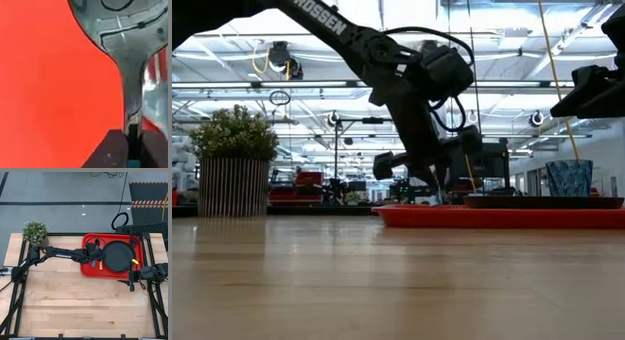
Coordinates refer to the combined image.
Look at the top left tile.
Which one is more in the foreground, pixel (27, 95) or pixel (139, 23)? pixel (139, 23)
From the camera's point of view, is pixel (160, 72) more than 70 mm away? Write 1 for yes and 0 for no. 1
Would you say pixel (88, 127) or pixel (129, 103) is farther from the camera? pixel (88, 127)
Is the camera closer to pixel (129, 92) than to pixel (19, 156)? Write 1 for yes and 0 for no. 1
